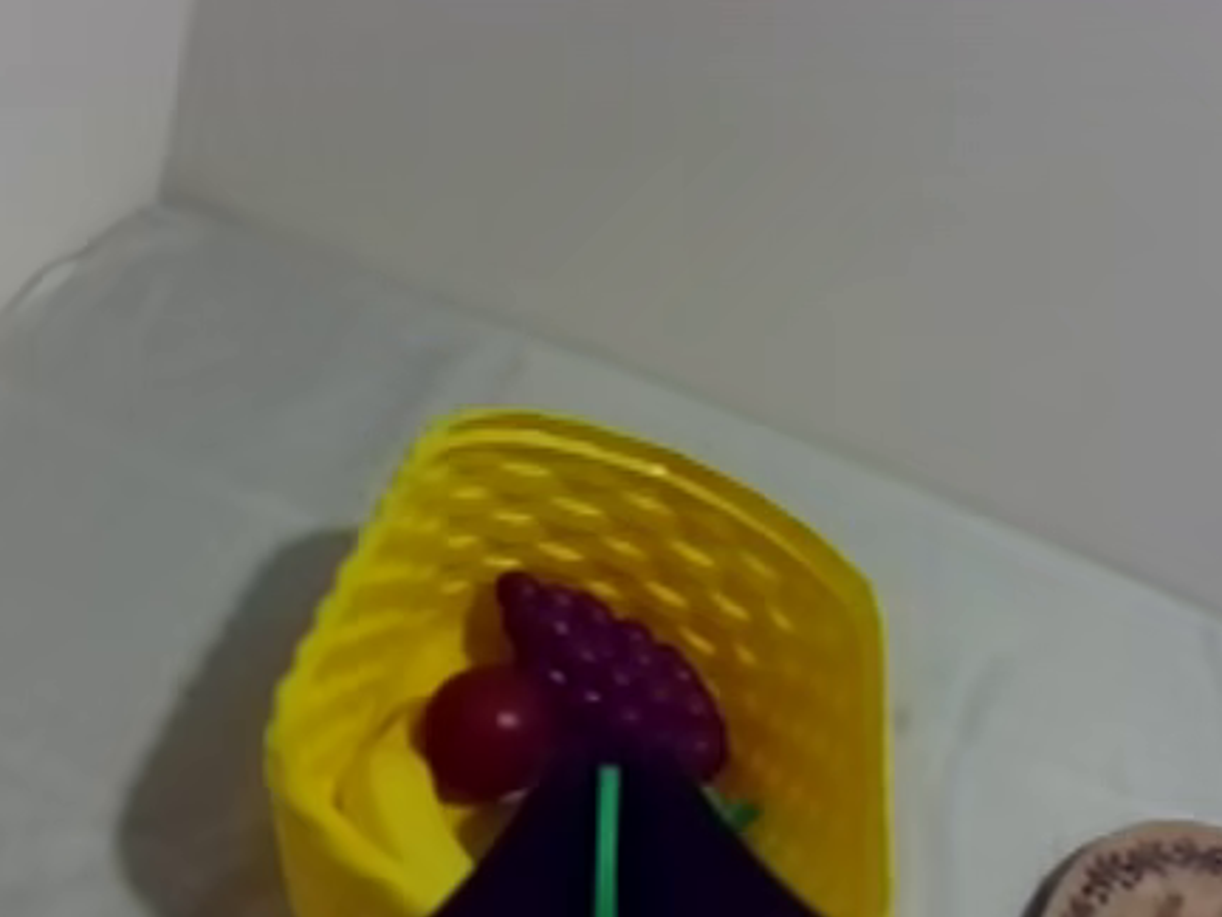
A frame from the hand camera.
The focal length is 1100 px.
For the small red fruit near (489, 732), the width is 4.7 cm.
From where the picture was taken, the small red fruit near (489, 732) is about 38.2 cm away.
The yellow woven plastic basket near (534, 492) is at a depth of 43.6 cm.
